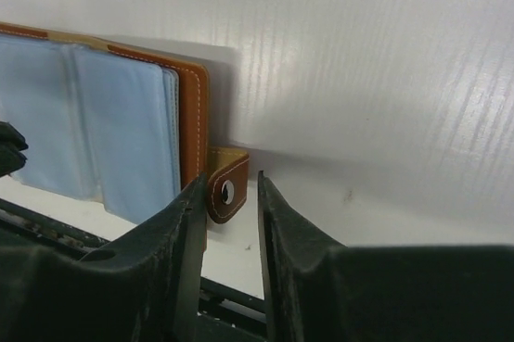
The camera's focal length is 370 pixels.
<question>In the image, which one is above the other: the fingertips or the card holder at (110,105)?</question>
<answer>the card holder at (110,105)</answer>
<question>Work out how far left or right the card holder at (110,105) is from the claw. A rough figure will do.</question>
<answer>6 centimeters left</answer>
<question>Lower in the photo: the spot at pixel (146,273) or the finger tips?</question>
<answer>the spot at pixel (146,273)</answer>
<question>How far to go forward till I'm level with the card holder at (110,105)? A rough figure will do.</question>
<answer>approx. 4 centimeters</answer>
